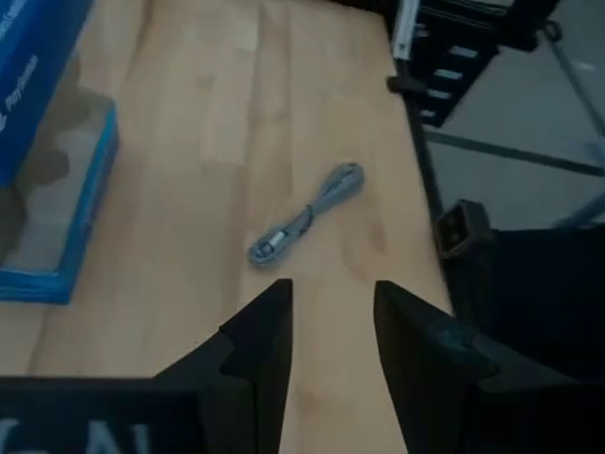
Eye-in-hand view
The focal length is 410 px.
### Which way to the blue controller box at (8, 130) from the tool tip, left or right?
Left

### How far back from the lens is the blue controller box at (8, 130) (cm)?
17.6 centimeters

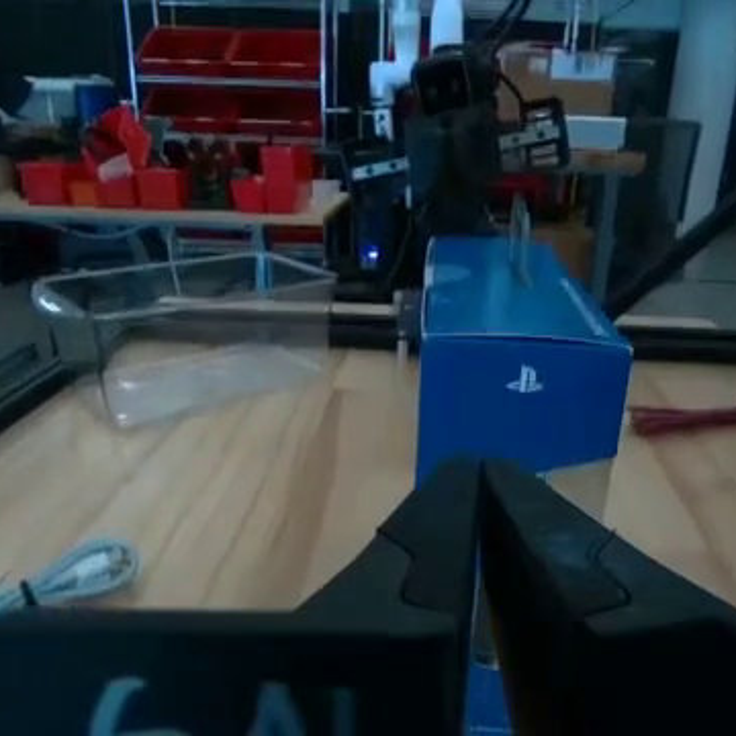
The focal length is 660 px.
### Which way to the blue box at (524, 346) from the tool tip, left or right?
Right

### How far back from the lens is the blue box at (524, 346) (cm)?
20.1 centimeters

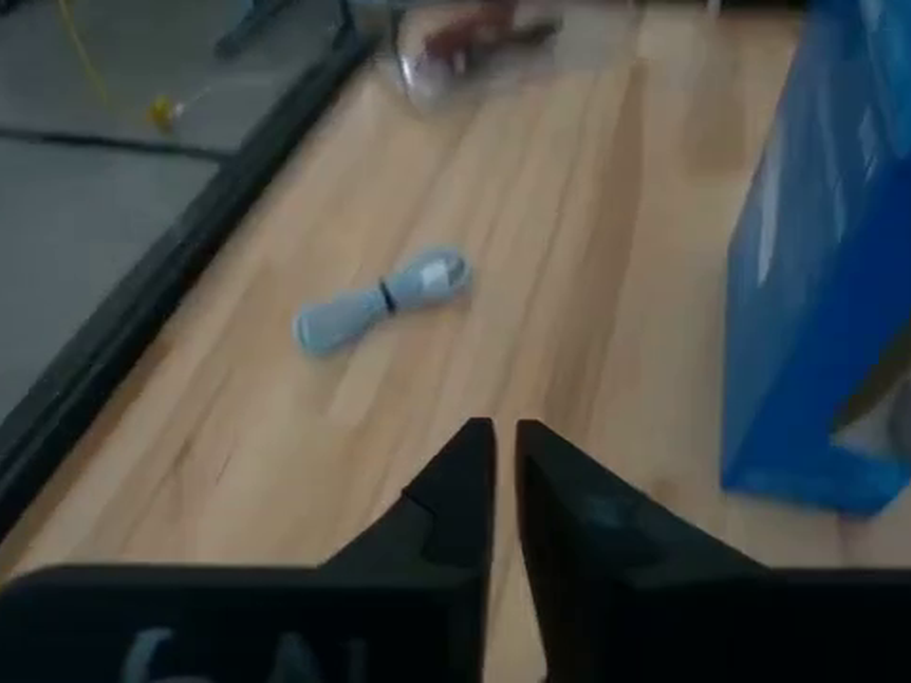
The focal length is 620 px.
### Which way to the blue box at (898, 226) from the tool tip, left or right?
Right

### How far back from the lens is the blue box at (898, 226) (cm)?
15.9 centimeters

